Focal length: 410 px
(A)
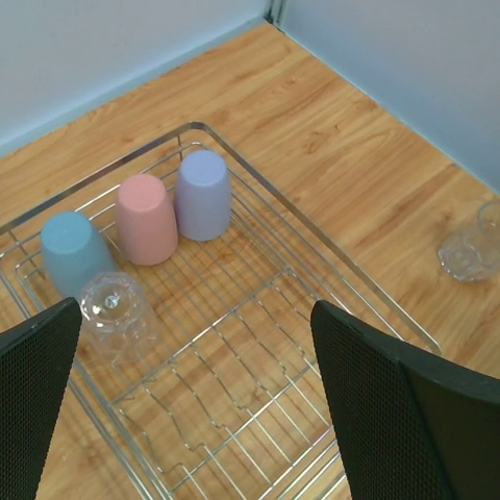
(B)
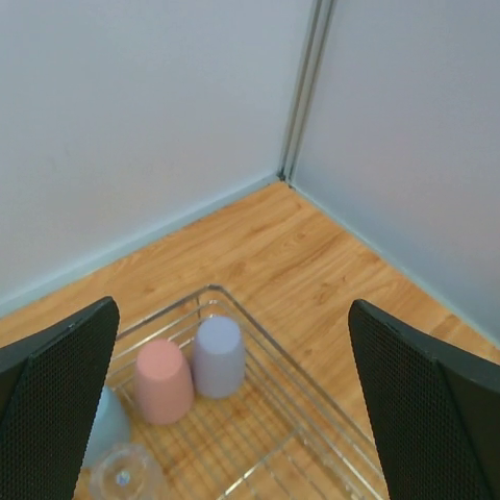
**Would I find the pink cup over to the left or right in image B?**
left

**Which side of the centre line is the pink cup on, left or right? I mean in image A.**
left

